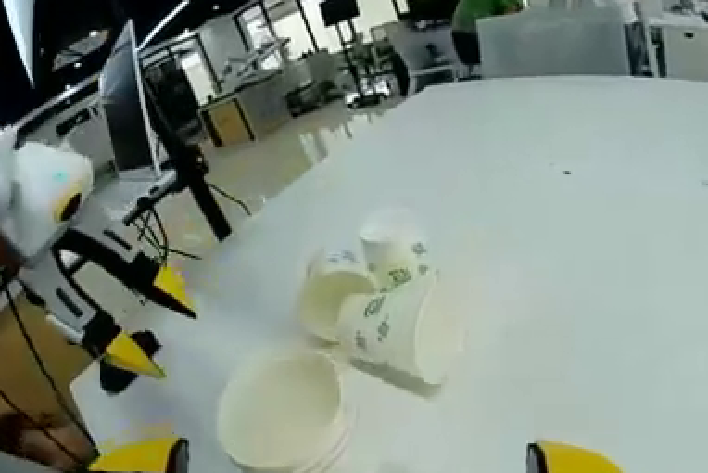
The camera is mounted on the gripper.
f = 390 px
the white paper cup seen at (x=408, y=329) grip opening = 6.4 centimeters
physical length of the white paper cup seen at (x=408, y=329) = 9.4 centimeters
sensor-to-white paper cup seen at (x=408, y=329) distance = 26.3 centimeters
